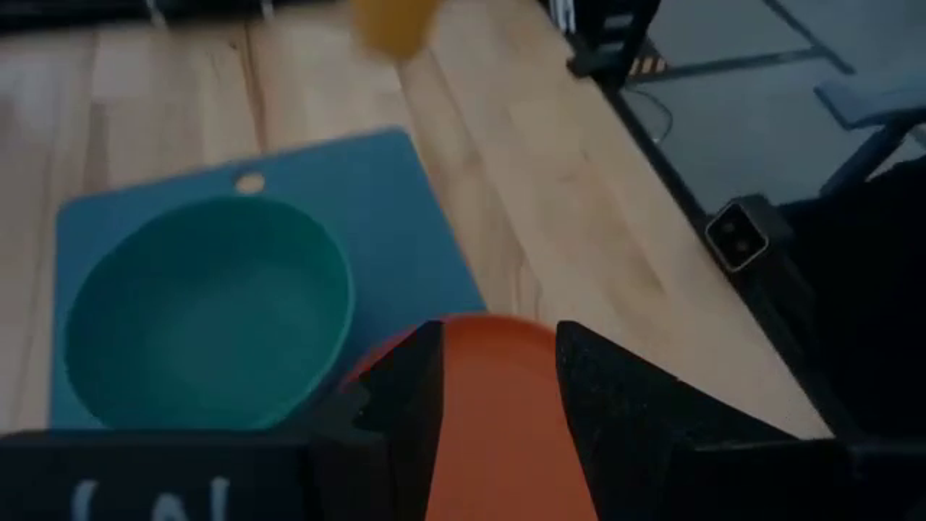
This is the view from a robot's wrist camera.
1. Gripper-frame vertical error to the plate near (499, 436)?
13.8 cm down
2. How far ahead of the fingertips, along the gripper's axis, is the plate near (499, 436)?
approx. 13.3 cm
